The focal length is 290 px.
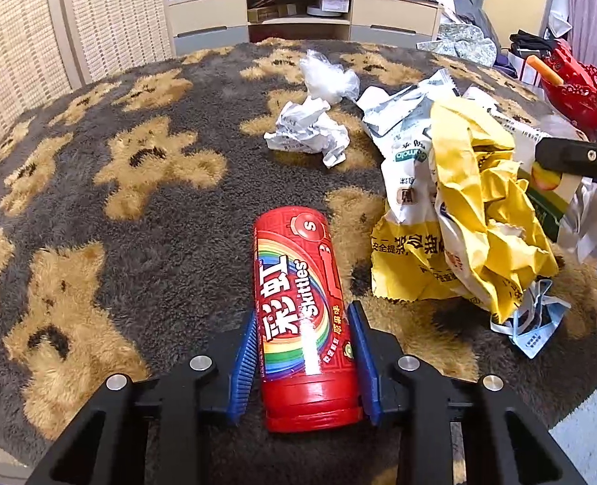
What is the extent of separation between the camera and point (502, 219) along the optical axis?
8.8 centimetres

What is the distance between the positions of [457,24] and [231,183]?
1.783 m

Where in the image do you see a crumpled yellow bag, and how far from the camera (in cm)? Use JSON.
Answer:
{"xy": [483, 216], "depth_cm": 8.5}

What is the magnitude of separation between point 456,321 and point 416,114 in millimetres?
156

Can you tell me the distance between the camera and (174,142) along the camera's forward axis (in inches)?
8.31

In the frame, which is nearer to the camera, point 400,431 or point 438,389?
point 438,389

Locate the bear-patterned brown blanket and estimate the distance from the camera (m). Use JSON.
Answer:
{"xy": [118, 226], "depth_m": 0.158}

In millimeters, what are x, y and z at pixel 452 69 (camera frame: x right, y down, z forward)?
(246, -278, 351)

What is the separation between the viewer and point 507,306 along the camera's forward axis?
87 mm

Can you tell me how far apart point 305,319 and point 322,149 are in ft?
0.414

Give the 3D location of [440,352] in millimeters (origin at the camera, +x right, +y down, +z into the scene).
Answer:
(65, 51, 115)

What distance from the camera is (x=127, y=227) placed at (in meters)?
0.158

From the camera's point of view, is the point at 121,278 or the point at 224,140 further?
the point at 224,140

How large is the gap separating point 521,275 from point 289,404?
9.4cm

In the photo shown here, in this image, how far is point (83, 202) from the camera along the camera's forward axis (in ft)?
0.565

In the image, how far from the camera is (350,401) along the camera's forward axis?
0.273 feet

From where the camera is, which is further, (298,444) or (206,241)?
(206,241)

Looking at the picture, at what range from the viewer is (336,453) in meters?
0.092

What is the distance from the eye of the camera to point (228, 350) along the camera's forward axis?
0.281 feet
